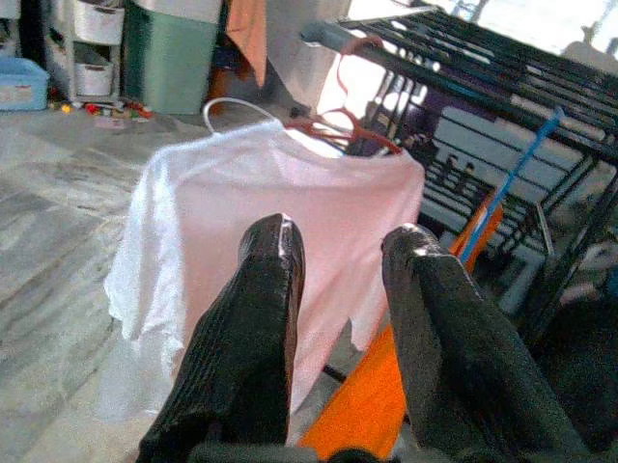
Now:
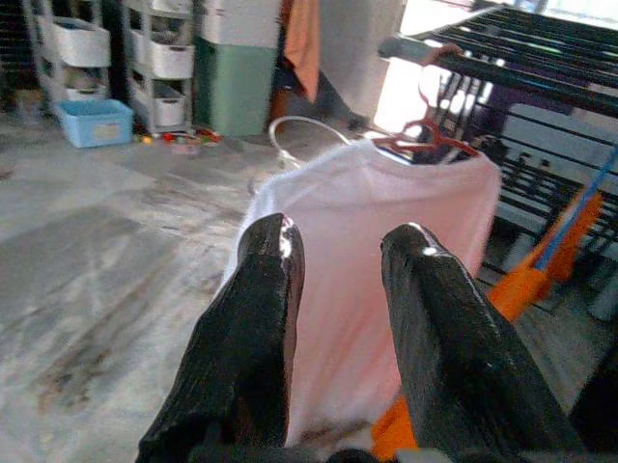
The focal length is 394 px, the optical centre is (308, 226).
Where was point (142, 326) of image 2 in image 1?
[44, 315]
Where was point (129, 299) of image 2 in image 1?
[31, 285]
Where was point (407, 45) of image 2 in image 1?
[330, 32]
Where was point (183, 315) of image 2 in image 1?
[95, 304]
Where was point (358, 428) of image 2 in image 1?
hidden
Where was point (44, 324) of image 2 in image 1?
out of view
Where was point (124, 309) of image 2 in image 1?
[23, 296]
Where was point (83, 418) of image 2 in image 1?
out of view
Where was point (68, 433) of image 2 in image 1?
out of view
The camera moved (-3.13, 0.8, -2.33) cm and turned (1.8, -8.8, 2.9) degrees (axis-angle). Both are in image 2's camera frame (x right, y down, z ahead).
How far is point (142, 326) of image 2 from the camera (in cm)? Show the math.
Same point in image 1: (44, 315)
Lens distortion: small
Without the rotation = (44, 315) rotated by (-1.8, 8.8, -2.9) degrees = (127, 331)
Shift in x = 127 - 142 = -15 px
Pixels from centre = 127 - 308 = -181 px
Depth = (focal length · move right - pixels from centre · move ahead) / shift = (394 · (-3.13) - (-181) · (-2.33)) / (-15) = (-1233.22 - 421.73) / (-15) = -1654.95 / (-15) = 110.3 cm
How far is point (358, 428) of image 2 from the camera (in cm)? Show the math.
Same point in image 1: hidden, so can't triangulate
Estimated depth ≈ 93.7 cm
